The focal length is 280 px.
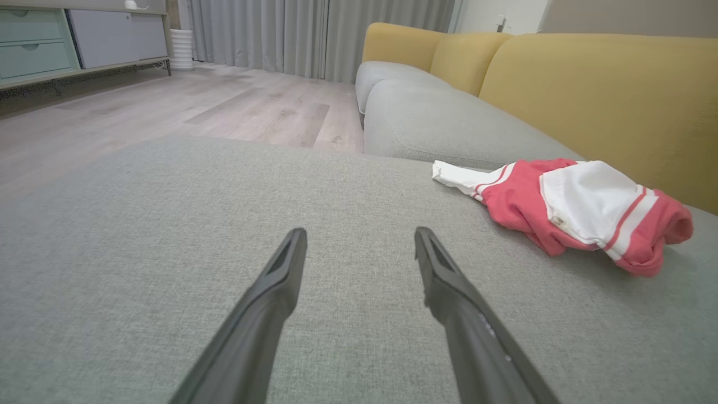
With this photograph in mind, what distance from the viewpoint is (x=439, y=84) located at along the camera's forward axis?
137.9 centimetres

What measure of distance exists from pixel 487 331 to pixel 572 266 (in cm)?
23.2

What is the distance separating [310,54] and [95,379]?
3703 mm

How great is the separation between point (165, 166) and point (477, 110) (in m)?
0.906

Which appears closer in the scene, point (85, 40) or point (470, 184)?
point (470, 184)

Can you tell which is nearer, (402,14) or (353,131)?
(353,131)

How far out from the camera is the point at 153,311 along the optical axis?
0.525 ft

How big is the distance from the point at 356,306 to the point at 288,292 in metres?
0.109

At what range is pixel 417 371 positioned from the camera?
0.152 meters

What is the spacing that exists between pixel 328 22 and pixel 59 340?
3.681 m

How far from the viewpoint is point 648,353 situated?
0.577 ft

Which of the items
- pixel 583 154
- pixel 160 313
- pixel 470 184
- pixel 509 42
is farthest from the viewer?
pixel 509 42

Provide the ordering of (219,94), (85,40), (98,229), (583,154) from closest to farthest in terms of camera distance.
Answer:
(98,229)
(583,154)
(85,40)
(219,94)

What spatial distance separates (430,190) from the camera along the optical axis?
0.325 m

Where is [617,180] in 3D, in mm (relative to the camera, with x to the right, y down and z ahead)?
(248, -32, 254)

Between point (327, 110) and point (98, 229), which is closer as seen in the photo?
point (98, 229)

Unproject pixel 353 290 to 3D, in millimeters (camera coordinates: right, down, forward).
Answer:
(-3, 52, 189)

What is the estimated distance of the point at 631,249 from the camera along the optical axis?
200mm

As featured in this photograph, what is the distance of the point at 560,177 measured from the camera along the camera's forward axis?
0.267m

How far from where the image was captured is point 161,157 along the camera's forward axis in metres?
0.335

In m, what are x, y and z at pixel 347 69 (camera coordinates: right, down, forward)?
(-0.135, -1.755, 3.305)

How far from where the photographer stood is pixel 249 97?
2.100 meters

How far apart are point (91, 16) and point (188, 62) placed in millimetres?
1178
